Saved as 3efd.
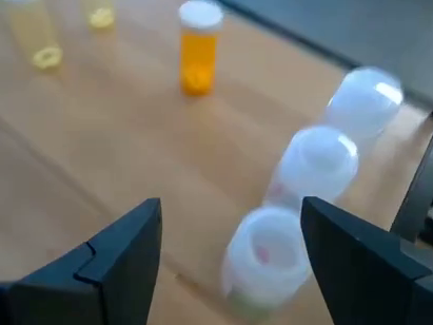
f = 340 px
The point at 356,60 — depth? 182.1 cm
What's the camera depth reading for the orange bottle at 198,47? 20.9 cm
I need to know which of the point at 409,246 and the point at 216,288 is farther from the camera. The point at 216,288
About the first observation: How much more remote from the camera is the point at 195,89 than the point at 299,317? 6.9 cm
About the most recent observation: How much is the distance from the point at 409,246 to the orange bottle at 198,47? 17.0 cm
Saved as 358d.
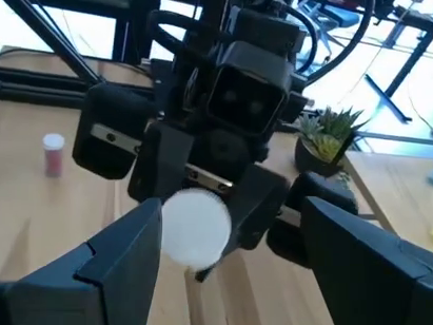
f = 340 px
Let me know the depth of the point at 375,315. 7.1 cm
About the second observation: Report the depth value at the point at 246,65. 21.3 cm
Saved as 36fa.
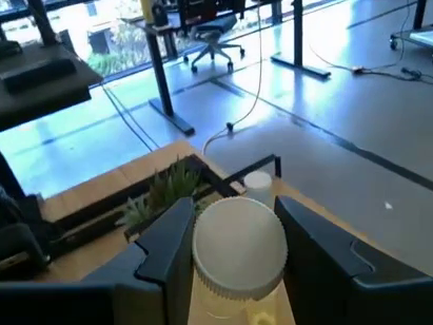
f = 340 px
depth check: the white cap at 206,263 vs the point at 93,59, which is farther The point at 93,59
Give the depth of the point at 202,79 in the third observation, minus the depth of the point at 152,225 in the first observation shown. 334.7 cm
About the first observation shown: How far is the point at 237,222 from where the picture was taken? 19.7 cm
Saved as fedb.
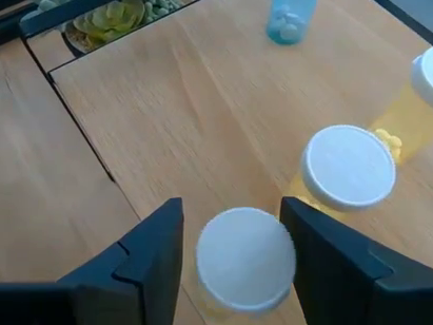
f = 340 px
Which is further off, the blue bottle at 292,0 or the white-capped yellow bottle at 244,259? The blue bottle
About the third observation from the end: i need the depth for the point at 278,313 43.7 cm
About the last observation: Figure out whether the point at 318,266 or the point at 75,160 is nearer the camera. The point at 318,266
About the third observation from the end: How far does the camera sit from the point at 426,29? 262.4 cm
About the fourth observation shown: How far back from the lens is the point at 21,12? 38.3 cm
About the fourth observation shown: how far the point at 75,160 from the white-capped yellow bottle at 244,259 27.7 cm
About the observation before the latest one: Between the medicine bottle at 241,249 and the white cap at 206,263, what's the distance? 1.0 cm
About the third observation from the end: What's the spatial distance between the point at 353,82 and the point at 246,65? 350.2 cm
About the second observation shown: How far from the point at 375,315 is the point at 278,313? 40.2 cm
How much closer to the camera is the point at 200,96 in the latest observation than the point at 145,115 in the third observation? 282.5 cm
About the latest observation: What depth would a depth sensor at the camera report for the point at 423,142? 14.6 cm
